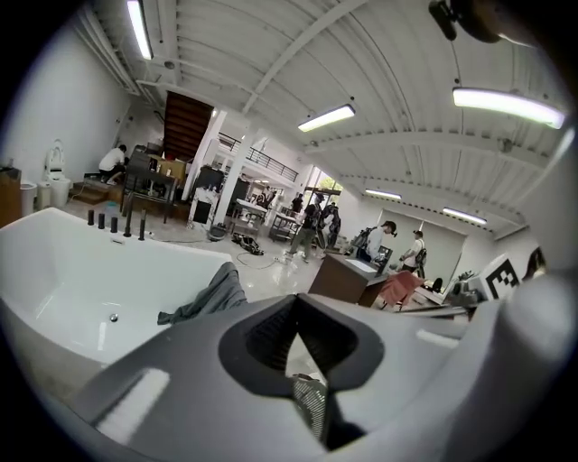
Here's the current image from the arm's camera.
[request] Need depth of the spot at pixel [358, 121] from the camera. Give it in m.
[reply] 1.799 m
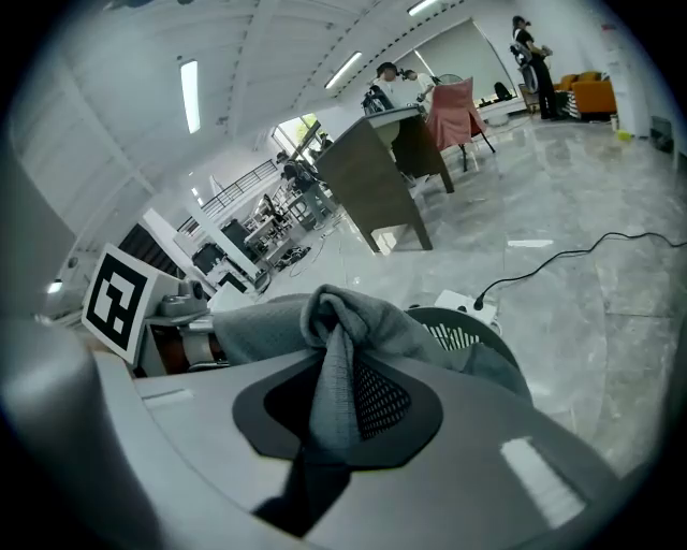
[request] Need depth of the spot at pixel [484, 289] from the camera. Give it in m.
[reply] 0.503 m
